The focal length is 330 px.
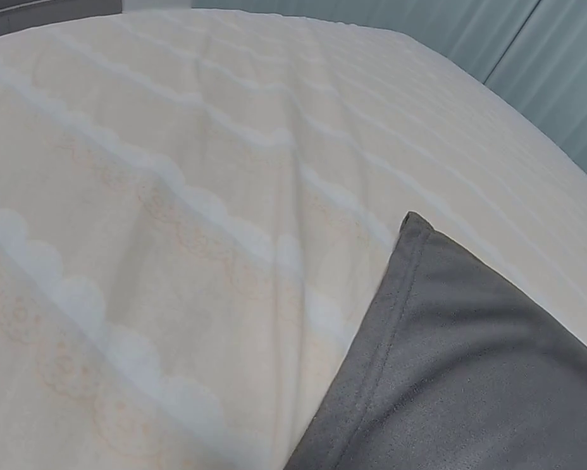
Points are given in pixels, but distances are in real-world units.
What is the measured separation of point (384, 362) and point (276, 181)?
116 millimetres

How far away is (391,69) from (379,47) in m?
0.191

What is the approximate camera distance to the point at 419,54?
2.864 ft

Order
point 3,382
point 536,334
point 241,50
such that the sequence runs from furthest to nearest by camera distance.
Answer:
1. point 241,50
2. point 536,334
3. point 3,382

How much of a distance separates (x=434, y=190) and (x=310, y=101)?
0.136 metres

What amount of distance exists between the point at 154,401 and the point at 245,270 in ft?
0.222

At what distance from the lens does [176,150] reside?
18.9 cm

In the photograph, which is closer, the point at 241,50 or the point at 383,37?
the point at 241,50

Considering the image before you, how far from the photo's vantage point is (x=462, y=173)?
0.325 metres

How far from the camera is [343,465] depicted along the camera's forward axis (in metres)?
0.095

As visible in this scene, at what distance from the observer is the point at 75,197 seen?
141mm

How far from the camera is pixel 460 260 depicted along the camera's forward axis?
0.639 ft

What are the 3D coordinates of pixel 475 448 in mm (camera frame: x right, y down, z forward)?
(83, 90, 114)

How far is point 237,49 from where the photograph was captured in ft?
1.197

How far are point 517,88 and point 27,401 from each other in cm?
164.0

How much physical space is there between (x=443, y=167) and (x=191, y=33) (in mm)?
316

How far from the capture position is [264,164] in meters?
0.203

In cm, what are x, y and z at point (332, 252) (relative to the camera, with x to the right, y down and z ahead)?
(2.0, 0.8, 17.1)

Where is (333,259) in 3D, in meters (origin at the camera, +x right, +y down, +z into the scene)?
(0.020, 0.012, 0.168)

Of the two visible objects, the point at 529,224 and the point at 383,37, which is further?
the point at 383,37

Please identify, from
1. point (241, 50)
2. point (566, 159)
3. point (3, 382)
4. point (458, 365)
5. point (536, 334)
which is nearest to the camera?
point (3, 382)

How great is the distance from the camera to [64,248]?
0.393 feet

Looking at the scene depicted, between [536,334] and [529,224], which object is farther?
[529,224]
